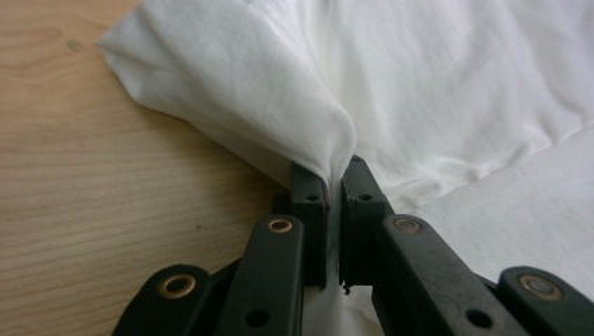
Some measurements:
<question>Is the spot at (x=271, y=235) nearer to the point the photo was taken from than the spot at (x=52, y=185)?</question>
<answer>yes</answer>
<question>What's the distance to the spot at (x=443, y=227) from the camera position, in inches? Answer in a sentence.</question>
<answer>The camera's distance to the spot at (x=443, y=227) comes out to 5.1 inches.</answer>
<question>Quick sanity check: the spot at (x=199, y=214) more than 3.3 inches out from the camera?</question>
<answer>yes</answer>
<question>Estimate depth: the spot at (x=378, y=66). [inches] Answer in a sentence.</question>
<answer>Looking through the camera, the spot at (x=378, y=66) is about 6.4 inches away.</answer>
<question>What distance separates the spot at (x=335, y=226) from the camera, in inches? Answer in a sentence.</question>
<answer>The camera is separated from the spot at (x=335, y=226) by 3.6 inches.</answer>
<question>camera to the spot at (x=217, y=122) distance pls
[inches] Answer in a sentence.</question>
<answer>The photo places the spot at (x=217, y=122) at a depth of 3.8 inches.</answer>
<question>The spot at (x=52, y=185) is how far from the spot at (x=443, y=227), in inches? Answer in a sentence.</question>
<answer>The spot at (x=443, y=227) and the spot at (x=52, y=185) are 5.9 inches apart.</answer>
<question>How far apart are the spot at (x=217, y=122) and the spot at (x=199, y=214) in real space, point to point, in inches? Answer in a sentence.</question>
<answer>The spot at (x=217, y=122) and the spot at (x=199, y=214) are 1.4 inches apart.</answer>
